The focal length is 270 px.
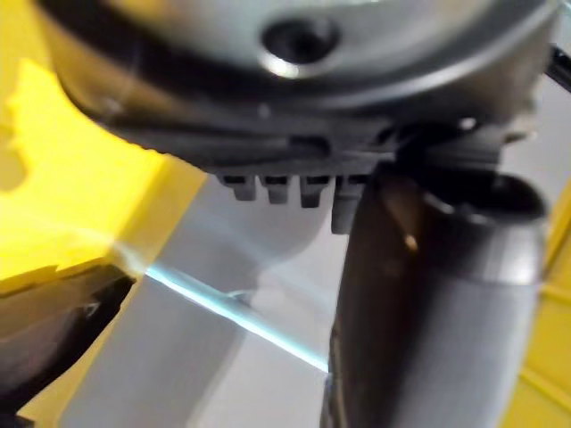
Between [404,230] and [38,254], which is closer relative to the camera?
[404,230]

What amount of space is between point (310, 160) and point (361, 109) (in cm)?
1.9

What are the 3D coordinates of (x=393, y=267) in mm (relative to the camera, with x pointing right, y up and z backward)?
(19, -8, -53)

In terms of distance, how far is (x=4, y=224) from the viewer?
0.506ft

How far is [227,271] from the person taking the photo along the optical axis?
534mm

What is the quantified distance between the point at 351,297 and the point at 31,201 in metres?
0.212

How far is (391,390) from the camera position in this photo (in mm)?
53

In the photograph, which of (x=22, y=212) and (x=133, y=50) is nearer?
(x=133, y=50)

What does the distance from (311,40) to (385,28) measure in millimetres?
11

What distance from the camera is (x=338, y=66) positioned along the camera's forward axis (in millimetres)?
44

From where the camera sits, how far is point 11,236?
0.165m

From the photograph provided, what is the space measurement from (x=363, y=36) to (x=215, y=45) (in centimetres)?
2.3

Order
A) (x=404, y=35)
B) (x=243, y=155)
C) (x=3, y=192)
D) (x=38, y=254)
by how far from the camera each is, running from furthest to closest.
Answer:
(x=38, y=254), (x=3, y=192), (x=243, y=155), (x=404, y=35)

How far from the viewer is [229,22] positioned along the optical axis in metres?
0.041

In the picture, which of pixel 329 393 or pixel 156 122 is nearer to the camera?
pixel 156 122

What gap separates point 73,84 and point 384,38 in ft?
0.189

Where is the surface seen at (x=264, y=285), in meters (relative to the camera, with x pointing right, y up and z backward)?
(-0.067, -0.118, -0.539)

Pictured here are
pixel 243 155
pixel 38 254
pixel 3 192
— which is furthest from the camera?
pixel 38 254

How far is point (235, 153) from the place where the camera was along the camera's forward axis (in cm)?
6.2

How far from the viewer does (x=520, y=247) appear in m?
0.042

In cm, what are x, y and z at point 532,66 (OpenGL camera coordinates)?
(3.9, 2.7, -4.3)

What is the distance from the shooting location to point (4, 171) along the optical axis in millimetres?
138

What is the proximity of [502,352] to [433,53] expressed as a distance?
5.0 cm
